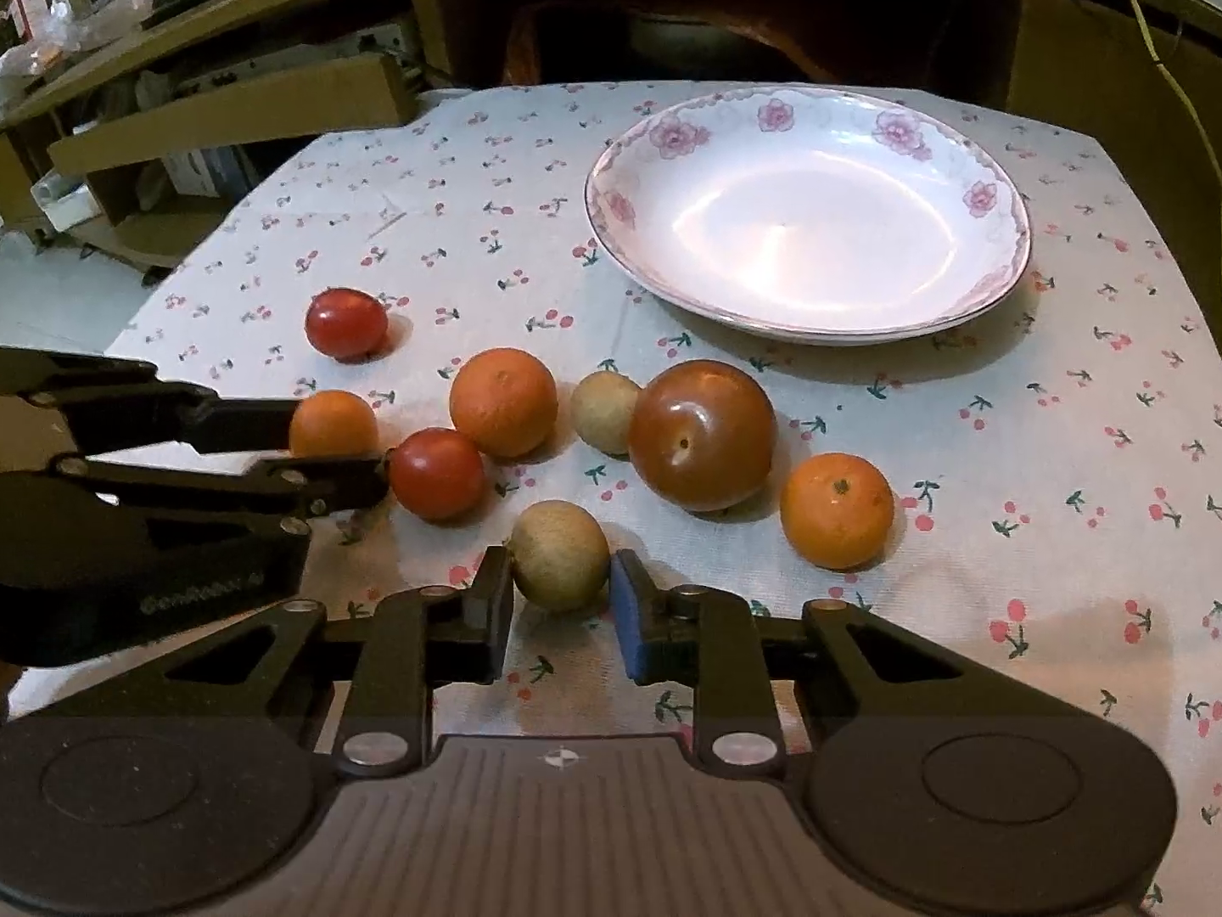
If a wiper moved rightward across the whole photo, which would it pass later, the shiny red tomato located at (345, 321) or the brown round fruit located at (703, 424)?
the brown round fruit
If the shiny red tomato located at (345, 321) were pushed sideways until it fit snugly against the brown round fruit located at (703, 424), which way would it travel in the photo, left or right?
right
